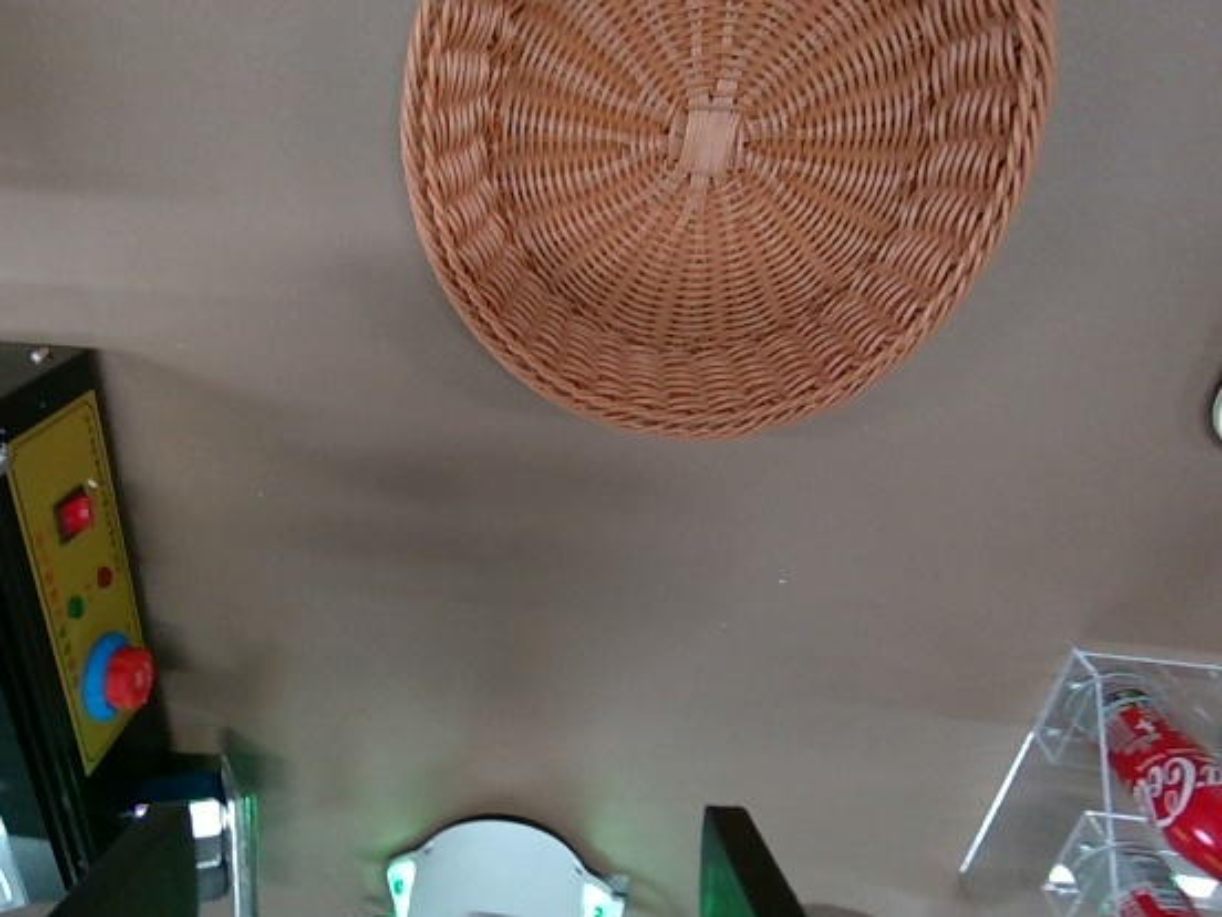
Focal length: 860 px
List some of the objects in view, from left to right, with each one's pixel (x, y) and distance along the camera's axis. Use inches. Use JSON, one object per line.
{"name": "round wicker basket", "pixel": [676, 218], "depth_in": 17.9}
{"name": "red soda bottle", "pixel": [1176, 782], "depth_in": 19.7}

